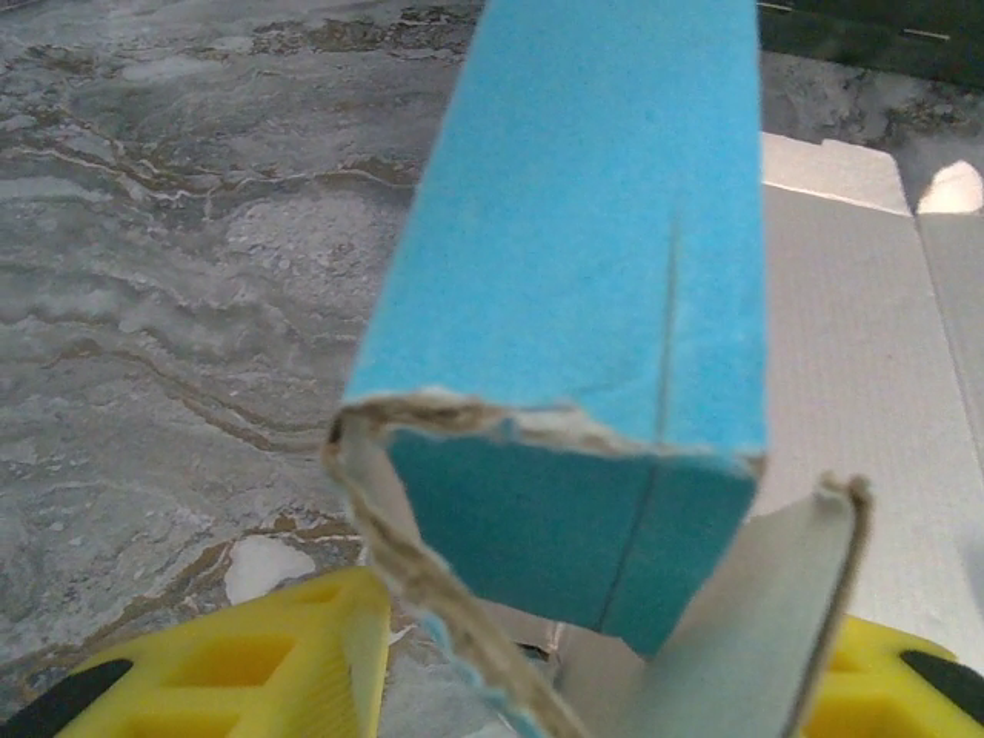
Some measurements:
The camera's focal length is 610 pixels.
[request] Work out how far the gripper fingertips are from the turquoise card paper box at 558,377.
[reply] Looks like 5 cm.
